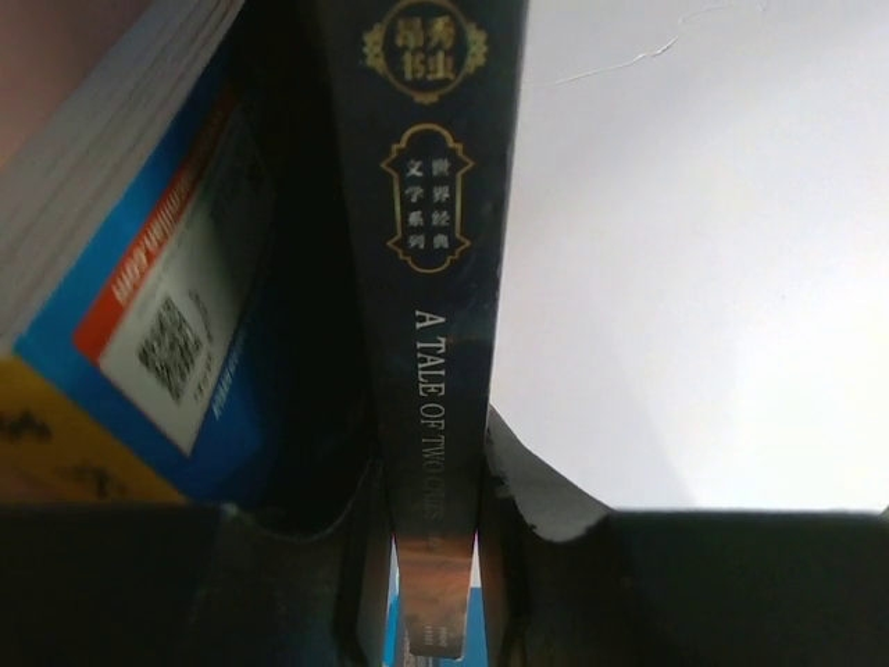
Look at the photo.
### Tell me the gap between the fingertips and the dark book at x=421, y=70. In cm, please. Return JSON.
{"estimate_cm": 10.5}

